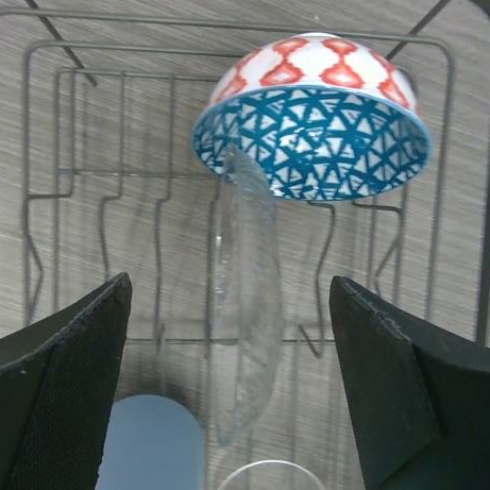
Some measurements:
the bowl at x=311, y=104 lateral side	Right
fingertips to the bowl at x=311, y=104 along approach axis	13.3cm
